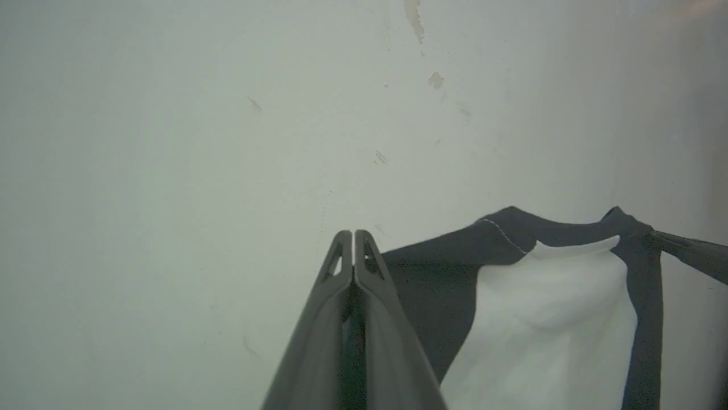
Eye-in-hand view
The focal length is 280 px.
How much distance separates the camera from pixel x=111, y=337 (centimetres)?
About 20.0 cm from the camera.
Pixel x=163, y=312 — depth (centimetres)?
It's 22.2 cm away.
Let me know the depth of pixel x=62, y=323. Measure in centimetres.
Maybe 18.9 cm.
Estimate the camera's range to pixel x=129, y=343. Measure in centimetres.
That's 20.5 cm.
